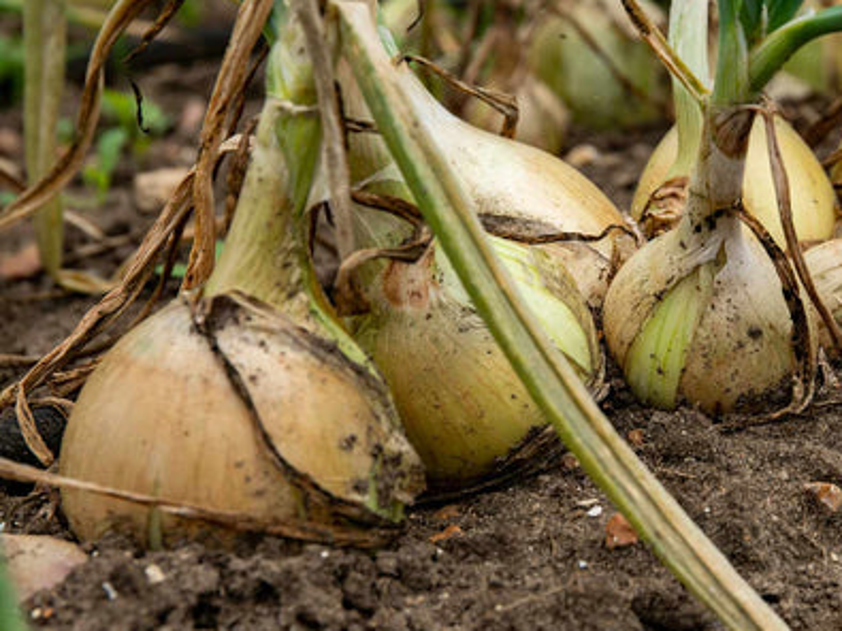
the onion neck near (282, 209) breadth - 17mm.
real length of the onion near (246, 382) - 102mm.
the onion near (246, 382) physical width - 73mm.
